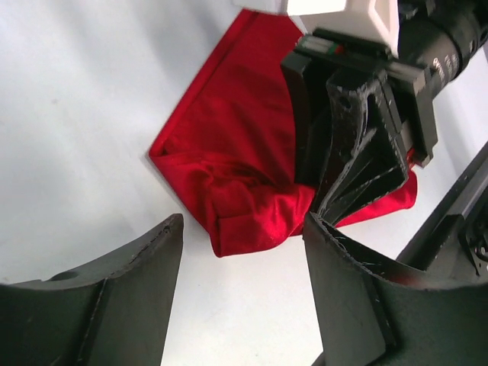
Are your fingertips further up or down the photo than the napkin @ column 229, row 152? In the photo, the fingertips appear further down.
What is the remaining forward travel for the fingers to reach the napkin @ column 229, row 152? About 72 mm along the axis.
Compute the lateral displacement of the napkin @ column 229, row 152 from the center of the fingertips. Estimate: 8 mm to the left.
